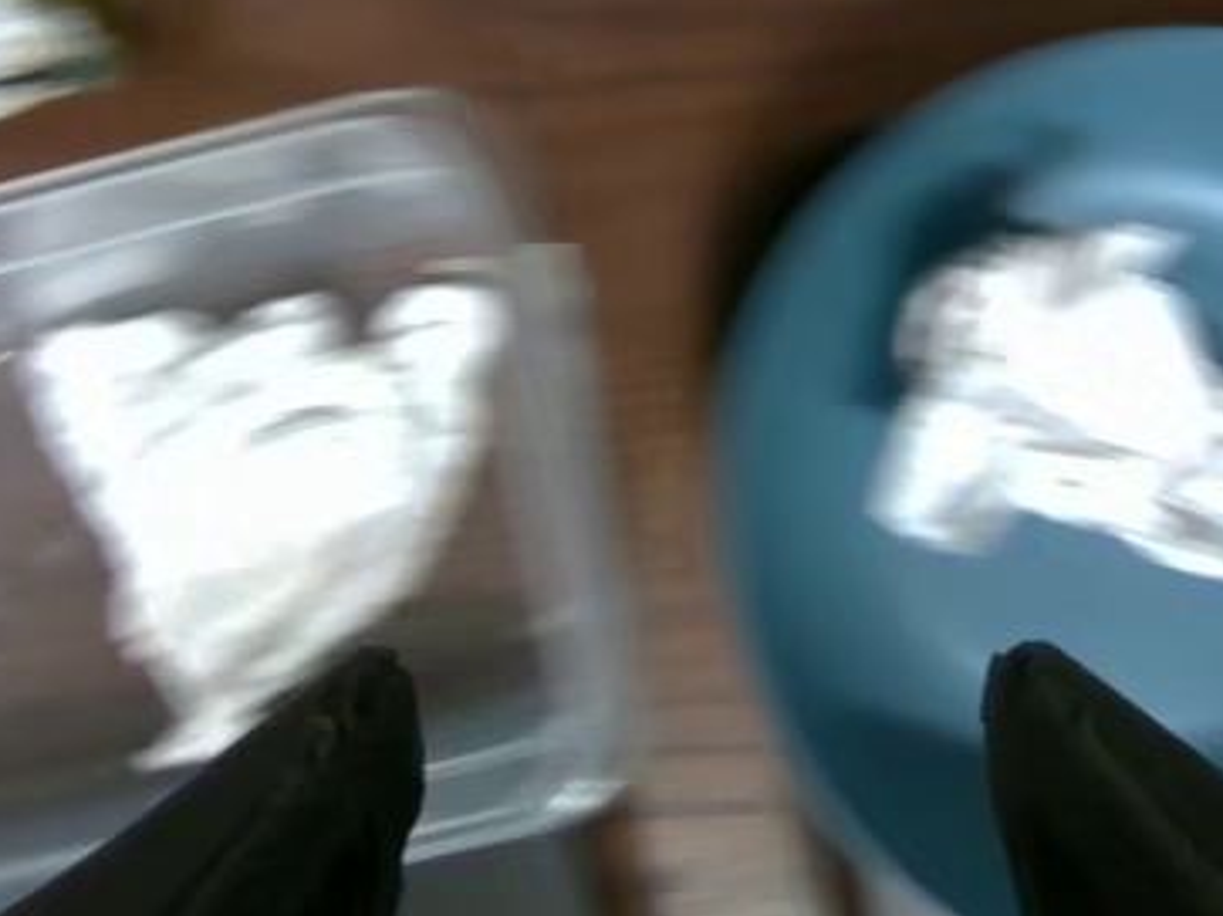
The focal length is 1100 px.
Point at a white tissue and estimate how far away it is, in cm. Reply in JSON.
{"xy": [1076, 424], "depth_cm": 24.1}
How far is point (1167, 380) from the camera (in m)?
0.252
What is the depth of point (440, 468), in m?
0.270
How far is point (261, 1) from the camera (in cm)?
30.3
